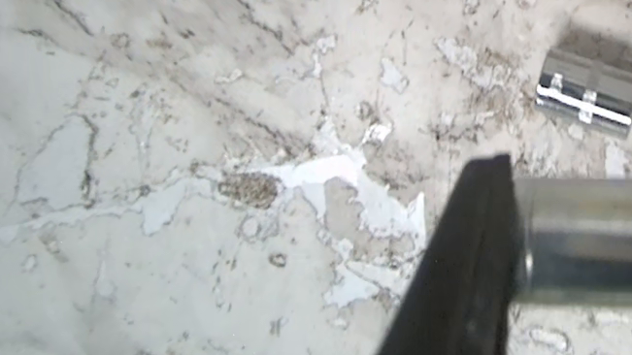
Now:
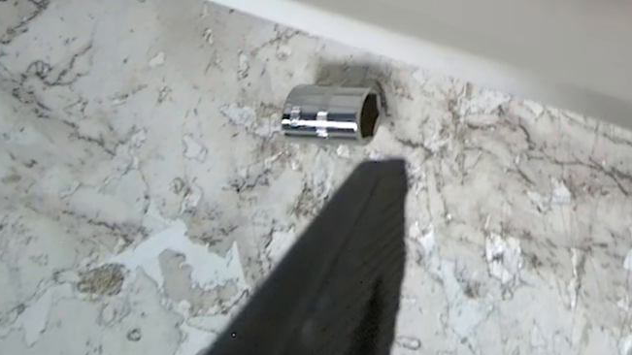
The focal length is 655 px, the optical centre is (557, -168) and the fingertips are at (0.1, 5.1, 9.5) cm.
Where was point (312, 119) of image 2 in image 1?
[576, 97]
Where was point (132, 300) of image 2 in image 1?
[283, 221]
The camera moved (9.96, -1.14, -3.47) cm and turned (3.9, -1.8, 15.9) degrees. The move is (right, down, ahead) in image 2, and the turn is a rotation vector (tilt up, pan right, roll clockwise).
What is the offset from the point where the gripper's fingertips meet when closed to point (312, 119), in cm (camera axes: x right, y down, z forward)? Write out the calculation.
Same point in image 1: (576, 97)
Lens distortion: small
With the camera's turn undone = (576, 97) rotated by (-3.9, 1.8, -15.9) degrees = (678, 132)
Disparity in x = 678 - 312 = 366 px
Pixels from centre = 678 - 557 = 121 px
Depth = (focal length · move right - pixels from centre · move ahead) / disparity = (655 · 9.96 - 121 · (-3.47)) / 366 = (6523.8 - (-419.87)) / 366 = 6943.67 / 366 = 19.0 cm
Right of the camera ≈ -7.1 cm
Down from the camera ≈ 7.8 cm
Offset = (right, down, depth) - fingertips = (-7.1, 7.8, 19.0) - (0.1, 5.1, 9.5) = (-7.2, 2.7, 9.5) cm
Between the fingers? no
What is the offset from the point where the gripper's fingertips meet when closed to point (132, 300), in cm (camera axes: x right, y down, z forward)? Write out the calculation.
Same point in image 1: (283, 221)
Lens distortion: small
With the camera's turn undone = (283, 221) rotated by (-3.9, 1.8, -15.9) degrees = (421, 340)
Disparity in x = 421 - 132 = 289 px
Pixels from centre = 421 - 557 = -136 px
Depth = (focal length · move right - pixels from centre · move ahead) / disparity = (655 · 9.96 - (-136) · (-3.47)) / 289 = (6523.8 - 471.92) / 289 = 6051.88 / 289 = 20.9 cm
Right of the camera ≈ -13.6 cm
Down from the camera ≈ 14.0 cm
Offset = (right, down, depth) - fingertips = (-13.6, 14.0, 20.9) - (0.1, 5.1, 9.5) = (-13.7, 8.9, 11.4) cm
Between the fingers? no
